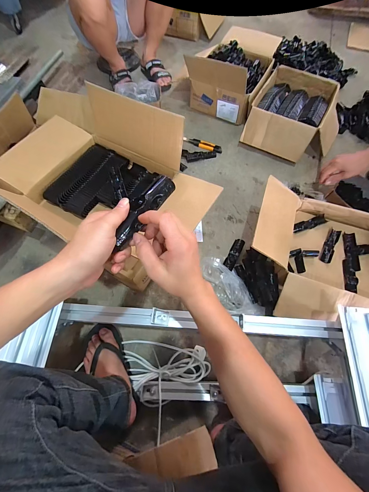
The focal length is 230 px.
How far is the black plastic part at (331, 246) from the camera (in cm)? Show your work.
Edges: (335, 229), (323, 263)
Real span: about 11.2 cm
Apparent span = sqrt((335 - 323)^2 + (263 - 229)^2) = 36 px
Depth = focal length * real span / apparent span = 230 * 11.2 / 36 = 71.6 cm
